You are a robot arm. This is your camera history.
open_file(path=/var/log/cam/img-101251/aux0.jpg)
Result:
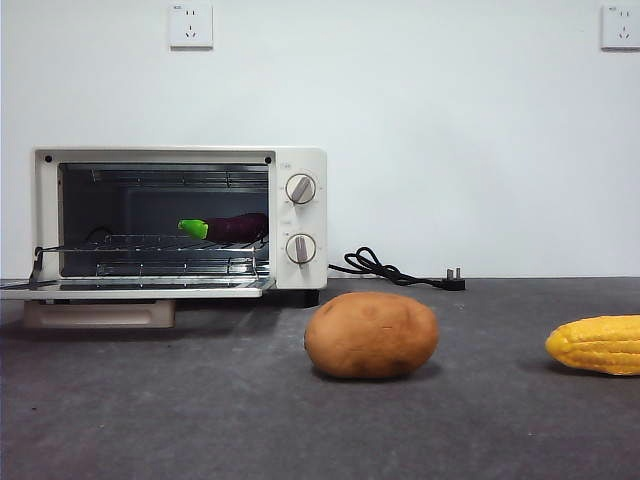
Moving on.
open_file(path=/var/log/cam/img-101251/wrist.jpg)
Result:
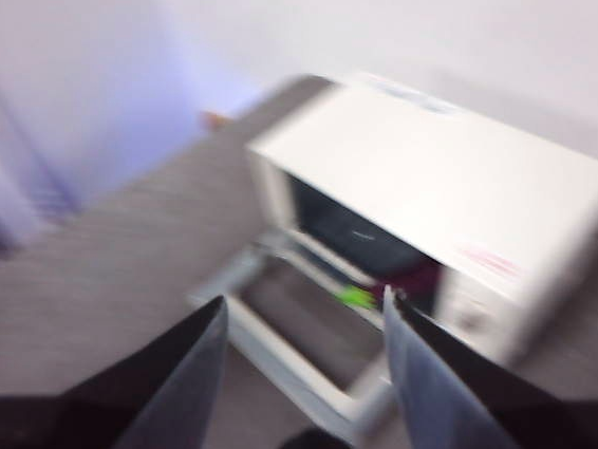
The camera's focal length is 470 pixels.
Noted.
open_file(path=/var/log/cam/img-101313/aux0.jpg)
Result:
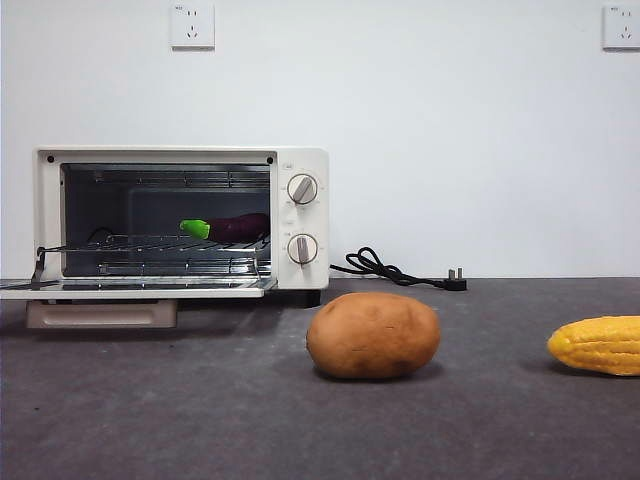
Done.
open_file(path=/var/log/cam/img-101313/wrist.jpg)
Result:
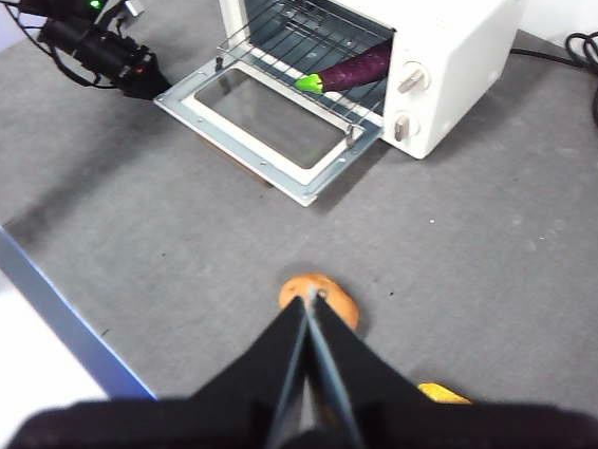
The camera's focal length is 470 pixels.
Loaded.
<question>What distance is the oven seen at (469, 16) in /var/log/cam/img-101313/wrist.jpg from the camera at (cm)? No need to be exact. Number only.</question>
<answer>49</answer>
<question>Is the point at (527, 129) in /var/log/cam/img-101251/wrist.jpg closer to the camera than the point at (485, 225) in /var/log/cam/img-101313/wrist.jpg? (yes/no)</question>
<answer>no</answer>
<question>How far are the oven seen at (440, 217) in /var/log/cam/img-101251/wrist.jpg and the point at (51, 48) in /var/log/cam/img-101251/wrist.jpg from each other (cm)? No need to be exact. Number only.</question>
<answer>118</answer>
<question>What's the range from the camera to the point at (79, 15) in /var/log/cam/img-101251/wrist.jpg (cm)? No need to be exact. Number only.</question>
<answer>123</answer>
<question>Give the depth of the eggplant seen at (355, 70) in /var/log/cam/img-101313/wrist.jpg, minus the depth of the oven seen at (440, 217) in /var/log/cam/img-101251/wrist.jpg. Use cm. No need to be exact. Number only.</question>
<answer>13</answer>
